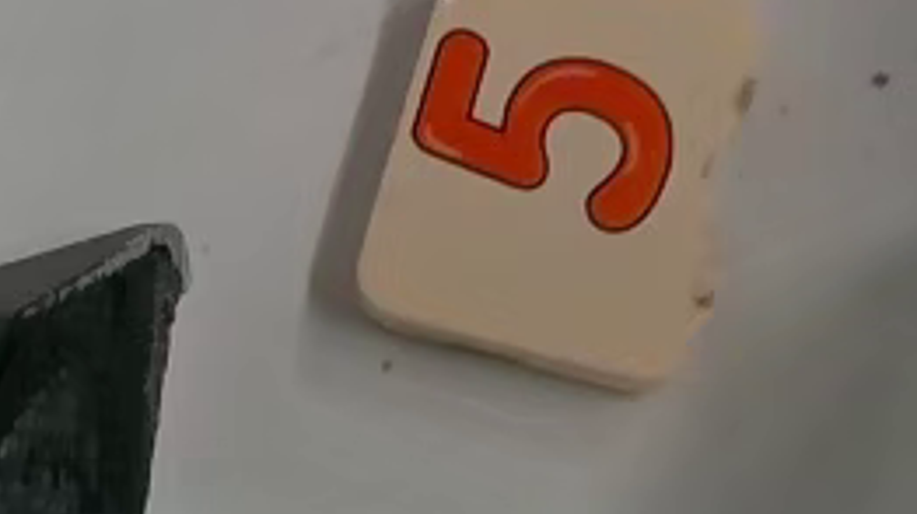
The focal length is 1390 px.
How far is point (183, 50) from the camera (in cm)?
11.9
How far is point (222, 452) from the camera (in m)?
0.106
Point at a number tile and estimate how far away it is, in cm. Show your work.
Pixel: (537, 236)
Edges: (403, 112), (707, 194)
Apparent size = sqrt((707 - 403)^2 + (194 - 112)^2) = 315 px
Real size: about 2.6 cm
Distance from the camera = focal length * real size / apparent size = 1390 * 2.6 / 315 = 11.5 cm
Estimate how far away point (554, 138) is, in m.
0.114
